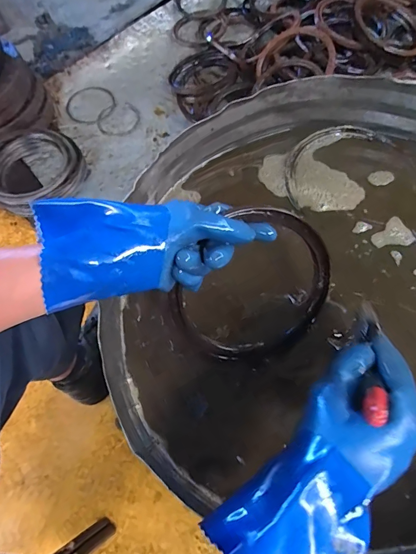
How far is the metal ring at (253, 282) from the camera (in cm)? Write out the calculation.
Edges: (301, 219), (206, 355)
Actual size ≈ 18.4 cm
Size in pixels = √((301 - 206)² + (355 - 219)²) = 166 px
Focal length ≈ 380 px
Distance = focal length · actual size / size in pixels = 380 · 18.4 / 166 = 42.1 cm
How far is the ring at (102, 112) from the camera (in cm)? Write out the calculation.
Edges: (65, 105), (116, 105)
Actual size ≈ 12.9 cm
Size in pixels = 116 - 65 = 51 px
Distance = focal length · actual size / size in pixels = 380 · 12.9 / 51 = 96.1 cm
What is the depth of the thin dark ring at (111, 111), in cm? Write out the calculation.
Edges: (96, 118), (140, 118)
Actual size ≈ 11.0 cm
Size in pixels = 140 - 96 = 44 px
Distance = focal length · actual size / size in pixels = 380 · 11.0 / 44 = 95.0 cm
